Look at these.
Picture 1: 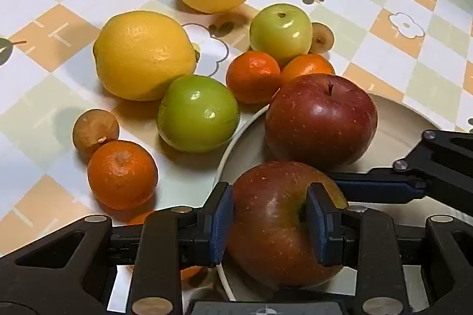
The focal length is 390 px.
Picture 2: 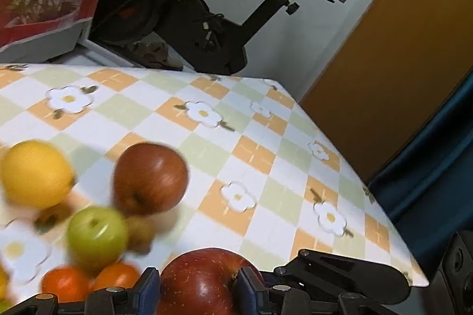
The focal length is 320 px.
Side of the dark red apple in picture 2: left.
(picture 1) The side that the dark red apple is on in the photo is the right.
